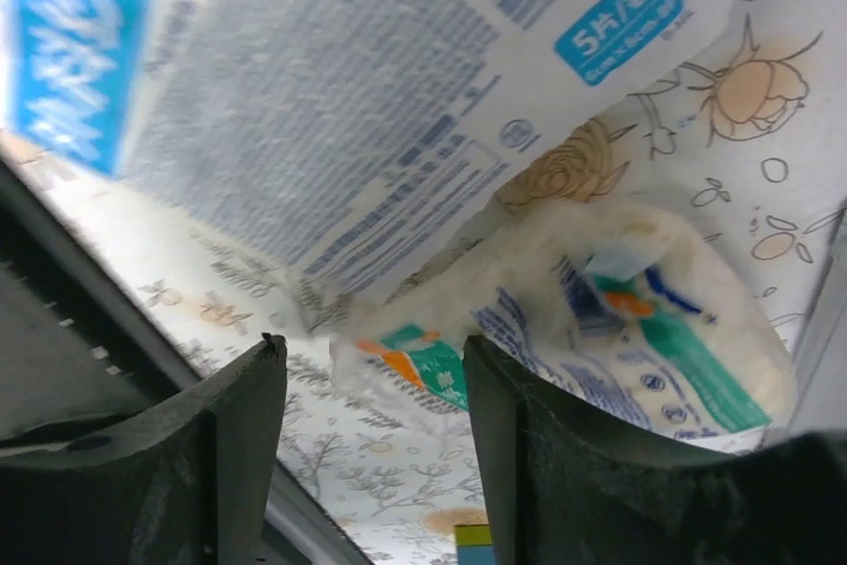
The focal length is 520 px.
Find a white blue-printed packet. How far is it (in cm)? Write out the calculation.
Position in the image: (650, 337)
Edge pixels: (413, 289), (779, 339)
Span in the image = √((779 − 413)² + (339 − 289)²) = 369 px
Actual span ≈ 8.7 cm
Distance = focal length × actual span ÷ span in the image = 520 × 8.7 ÷ 369 = 12.3 cm
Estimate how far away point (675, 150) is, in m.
0.11
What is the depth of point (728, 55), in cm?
9.4
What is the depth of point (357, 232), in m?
0.10
